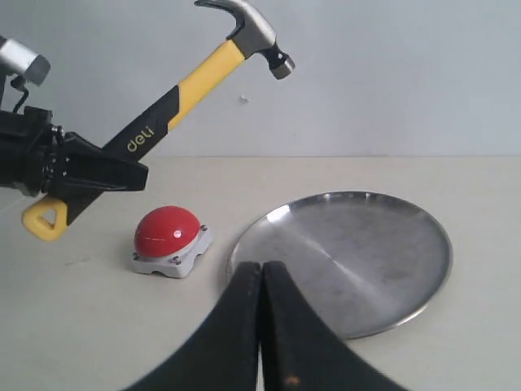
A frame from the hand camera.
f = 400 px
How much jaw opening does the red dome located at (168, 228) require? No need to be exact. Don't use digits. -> nine centimetres
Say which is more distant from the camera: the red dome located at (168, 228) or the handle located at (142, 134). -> the red dome
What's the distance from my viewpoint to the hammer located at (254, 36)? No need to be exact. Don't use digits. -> thirty-seven centimetres
